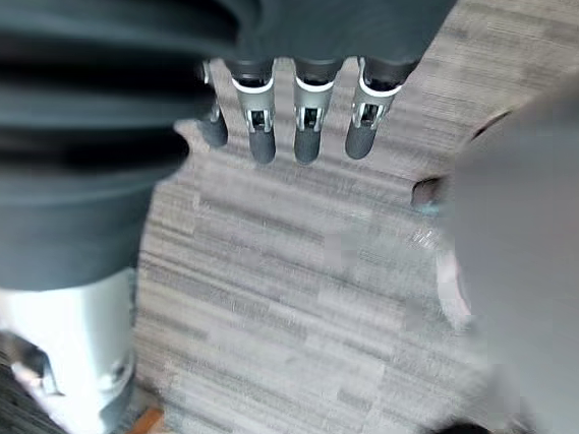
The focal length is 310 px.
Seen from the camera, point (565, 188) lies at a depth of ten centimetres.
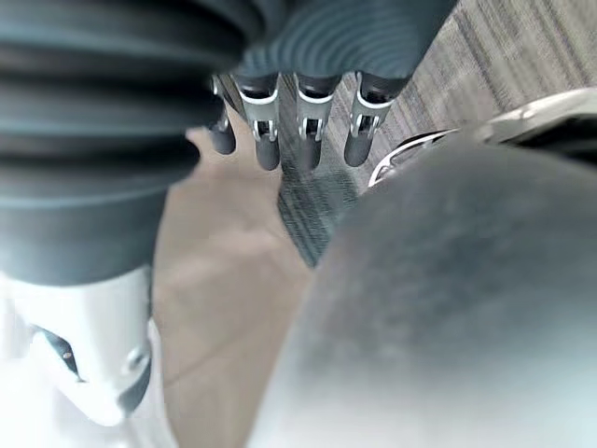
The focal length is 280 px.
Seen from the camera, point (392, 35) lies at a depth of seven centimetres.
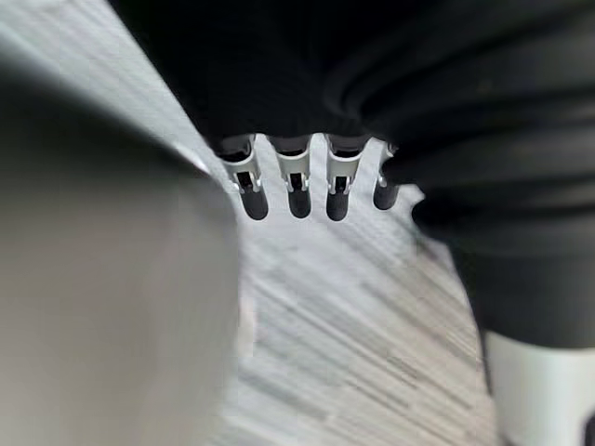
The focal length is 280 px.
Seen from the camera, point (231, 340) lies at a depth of fifteen centimetres.
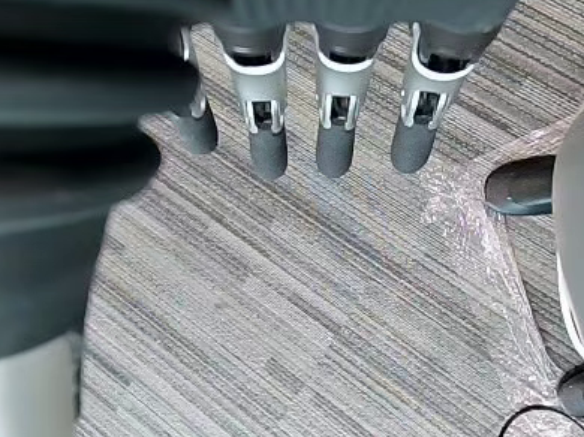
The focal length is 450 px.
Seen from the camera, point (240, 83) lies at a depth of thirteen centimetres.
